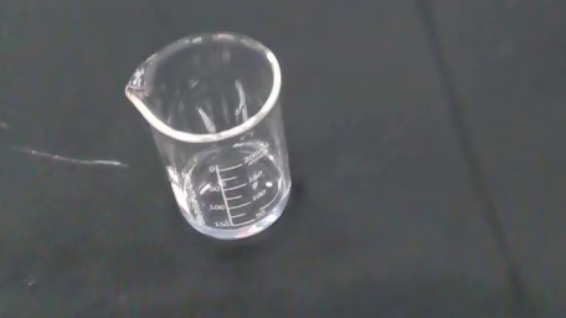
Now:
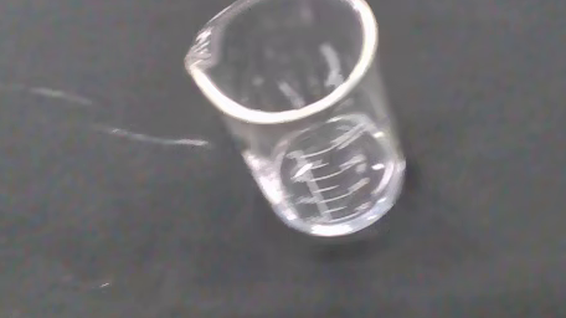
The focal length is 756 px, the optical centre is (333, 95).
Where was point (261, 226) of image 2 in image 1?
[171, 232]
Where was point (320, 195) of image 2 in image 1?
[227, 203]
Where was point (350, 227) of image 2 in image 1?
[248, 231]
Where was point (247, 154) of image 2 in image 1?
[169, 169]
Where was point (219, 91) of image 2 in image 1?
[152, 114]
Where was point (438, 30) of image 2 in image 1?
[320, 74]
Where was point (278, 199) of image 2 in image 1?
[190, 207]
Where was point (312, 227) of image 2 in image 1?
[216, 232]
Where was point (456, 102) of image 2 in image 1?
[333, 132]
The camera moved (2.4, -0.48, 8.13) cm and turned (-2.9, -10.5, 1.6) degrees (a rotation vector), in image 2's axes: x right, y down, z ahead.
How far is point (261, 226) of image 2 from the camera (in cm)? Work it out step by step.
In image 1: (171, 232)
Lens distortion: small
Without the rotation = (171, 232) rotated by (2.9, 10.5, -1.6) degrees = (316, 193)
Parallax in x = 316 - 261 = 55 px
Pixels from centre = 316 - 333 = -17 px
Depth = (focal length · move right - pixels from centre · move ahead) / parallax = (756 · 2.4 - (-17) · 8.13) / 55 = (1814.4 - (-138.21)) / 55 = 1952.61 / 55 = 35.5 cm
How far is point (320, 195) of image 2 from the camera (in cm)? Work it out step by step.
In image 1: (227, 203)
Lens distortion: small
Without the rotation = (227, 203) rotated by (2.9, 10.5, -1.6) degrees = (369, 164)
Parallax in x = 369 - 320 = 49 px
Pixels from centre = 369 - 333 = 36 px
Depth = (focal length · move right - pixels from centre · move ahead) / parallax = (756 · 2.4 - 36 · 8.13) / 49 = (1814.4 - 292.68) / 49 = 1521.72 / 49 = 31.1 cm
